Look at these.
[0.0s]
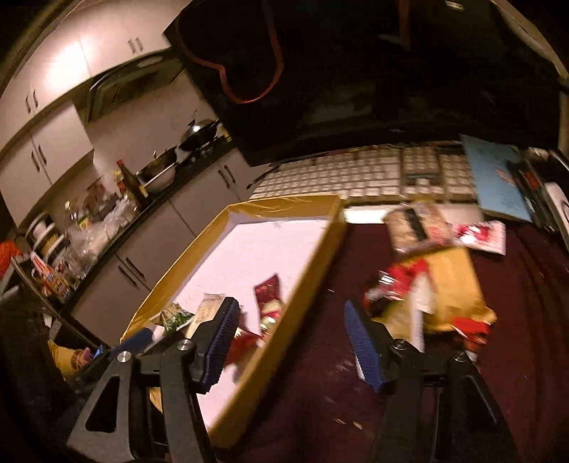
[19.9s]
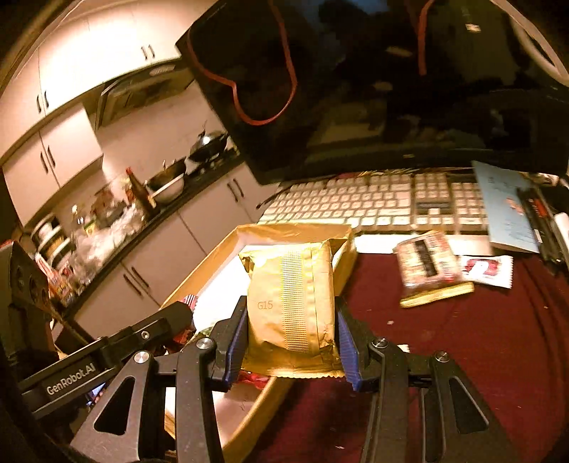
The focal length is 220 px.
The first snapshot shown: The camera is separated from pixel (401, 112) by 27.9 centimetres.
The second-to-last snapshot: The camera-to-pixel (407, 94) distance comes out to 24.9 centimetres.
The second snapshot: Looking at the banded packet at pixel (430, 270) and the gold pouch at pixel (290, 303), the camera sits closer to the gold pouch.
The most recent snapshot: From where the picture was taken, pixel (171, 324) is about 12.3 centimetres away.
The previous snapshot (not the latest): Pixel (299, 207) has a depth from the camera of 32.9 centimetres.
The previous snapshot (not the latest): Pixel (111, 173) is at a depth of 103.2 centimetres.
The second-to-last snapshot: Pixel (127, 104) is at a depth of 99.6 centimetres.
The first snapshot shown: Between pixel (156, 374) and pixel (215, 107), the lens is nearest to pixel (156, 374).
